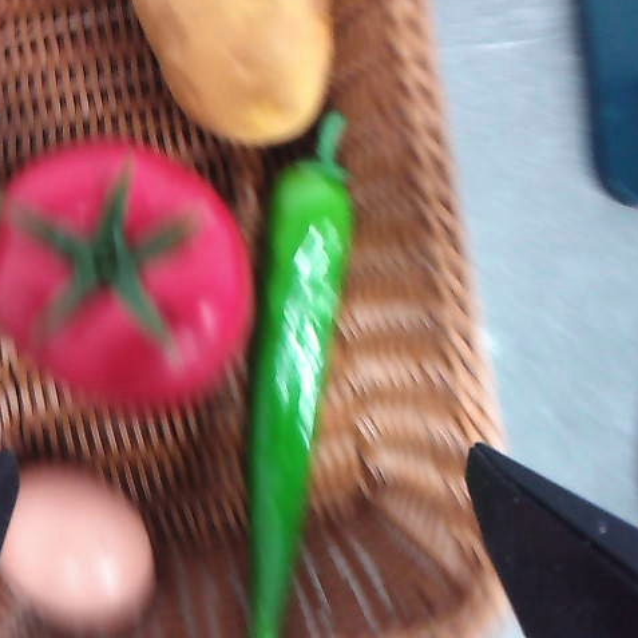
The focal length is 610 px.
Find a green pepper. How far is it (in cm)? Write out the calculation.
Position in the image: (294, 344)
Edge pixels: (252, 369), (325, 378)
Size in pixels = √((325 − 252)² + (378 − 369)²) = 74 px
Physical size ≈ 2.7 cm
Distance from the camera = focal length × physical size ÷ size in pixels = 610 × 2.7 ÷ 74 = 22.3 cm
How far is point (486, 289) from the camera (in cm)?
25.5
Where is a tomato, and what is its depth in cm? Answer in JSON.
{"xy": [118, 274], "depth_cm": 16.9}
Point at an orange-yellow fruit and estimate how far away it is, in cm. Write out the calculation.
Position in the image: (238, 60)
Edge pixels: (162, 71), (329, 71)
Size in pixels = 329 − 162 = 167 px
Physical size ≈ 5.5 cm
Distance from the camera = focal length × physical size ÷ size in pixels = 610 × 5.5 ÷ 167 = 20.1 cm
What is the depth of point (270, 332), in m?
0.21
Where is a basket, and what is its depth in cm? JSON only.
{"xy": [395, 329], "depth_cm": 21.3}
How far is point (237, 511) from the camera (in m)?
0.25
